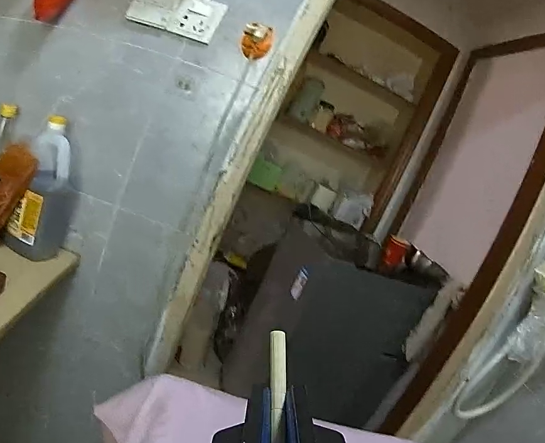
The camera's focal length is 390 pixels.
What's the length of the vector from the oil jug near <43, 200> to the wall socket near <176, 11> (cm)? Around 40.9 cm.
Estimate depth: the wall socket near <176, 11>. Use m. Around 0.626 m.
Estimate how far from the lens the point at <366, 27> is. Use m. Around 1.934 m.
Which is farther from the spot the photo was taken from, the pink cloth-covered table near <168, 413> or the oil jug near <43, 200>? The oil jug.
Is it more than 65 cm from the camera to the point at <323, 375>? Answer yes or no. Yes.
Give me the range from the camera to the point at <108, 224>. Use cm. Around 70.5 cm.
